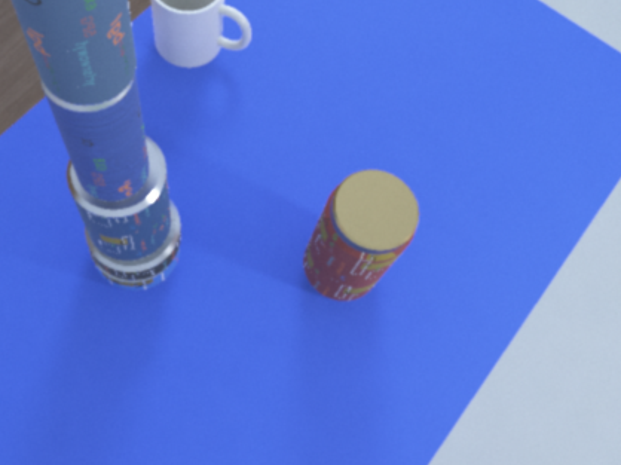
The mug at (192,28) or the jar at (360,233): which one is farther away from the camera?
The mug

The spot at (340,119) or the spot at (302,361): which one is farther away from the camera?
The spot at (340,119)

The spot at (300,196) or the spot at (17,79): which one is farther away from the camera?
The spot at (17,79)

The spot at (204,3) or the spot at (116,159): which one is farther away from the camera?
The spot at (204,3)

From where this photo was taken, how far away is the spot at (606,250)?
180.6 centimetres

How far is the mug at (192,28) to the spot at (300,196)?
20.5 centimetres

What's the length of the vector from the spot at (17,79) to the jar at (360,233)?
93.9 centimetres

